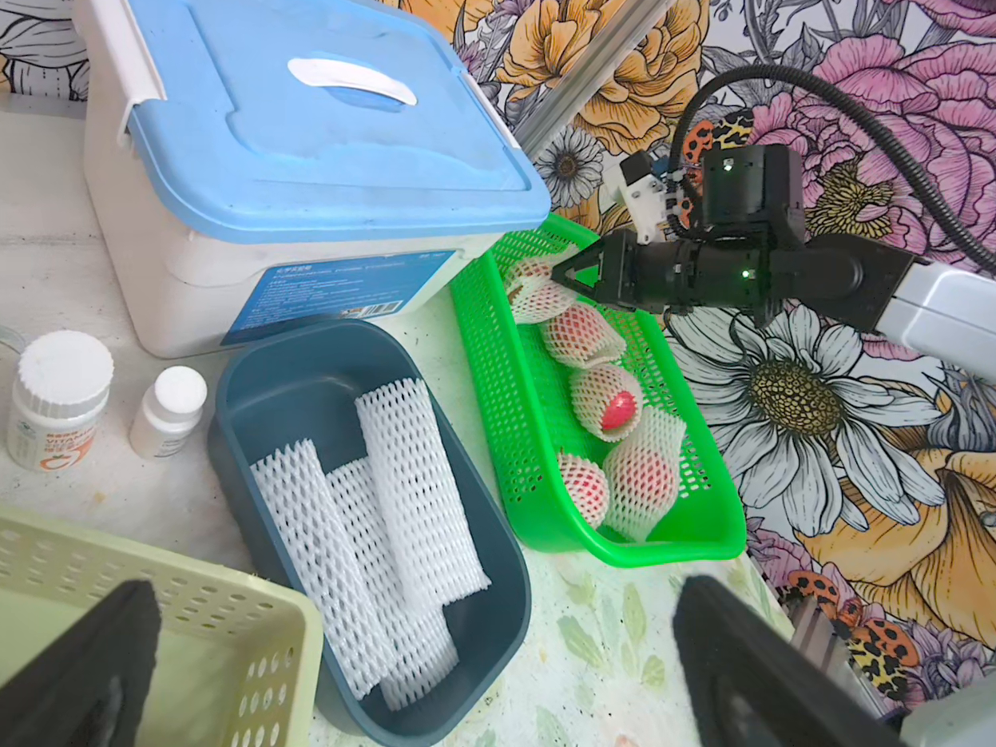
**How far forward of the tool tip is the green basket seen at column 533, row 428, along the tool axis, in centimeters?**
28.5 centimeters

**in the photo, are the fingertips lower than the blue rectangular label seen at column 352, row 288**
yes

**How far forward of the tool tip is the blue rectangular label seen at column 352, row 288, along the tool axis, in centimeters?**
32.2 centimeters

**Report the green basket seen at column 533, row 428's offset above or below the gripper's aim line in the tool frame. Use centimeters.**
down: 19.0 centimeters

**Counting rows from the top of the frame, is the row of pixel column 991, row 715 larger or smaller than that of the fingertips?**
larger

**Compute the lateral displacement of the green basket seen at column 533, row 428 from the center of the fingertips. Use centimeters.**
right: 8.8 centimeters

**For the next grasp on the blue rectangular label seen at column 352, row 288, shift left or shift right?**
left

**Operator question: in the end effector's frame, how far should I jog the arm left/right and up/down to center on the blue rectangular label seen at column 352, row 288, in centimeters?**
left: 5.6 centimeters; down: 9.0 centimeters

